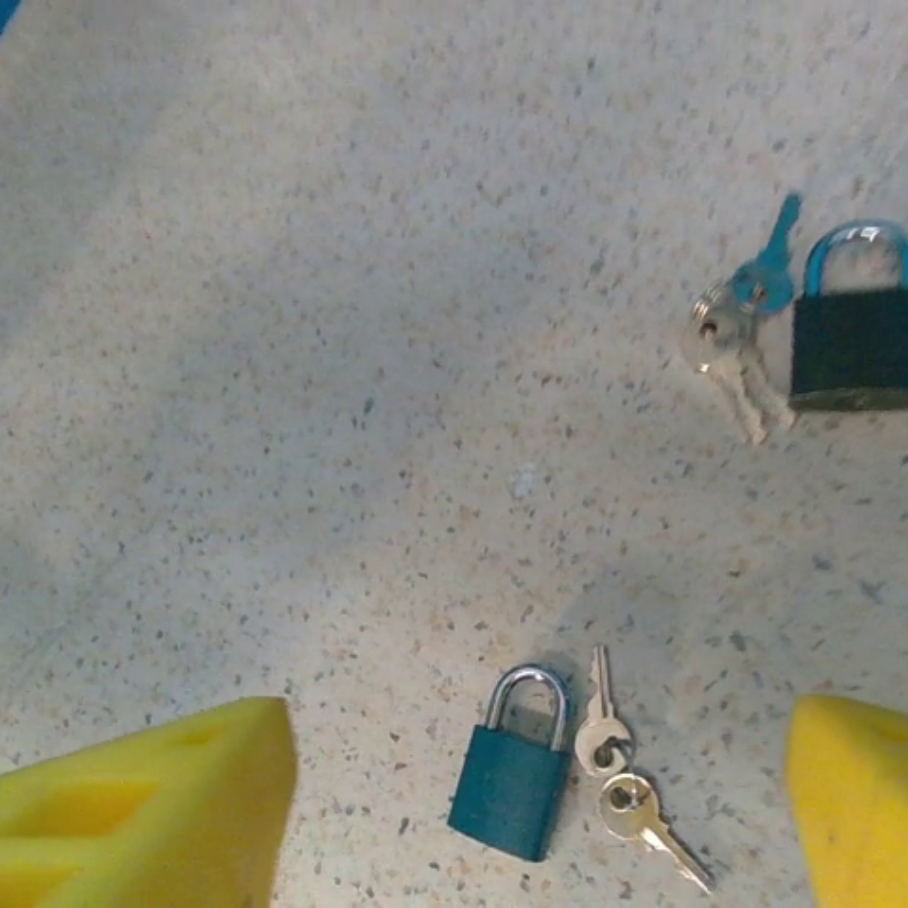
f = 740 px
If this photo were mirrored left to right, would the black padlock seen at (865, 345) end up on the right half? -> No.
If the gripper was sweeping rightward in the camera view to line up with the black padlock seen at (865, 345) and stopped now, which describes its error, stopped short or overshot? -> Stopped short.
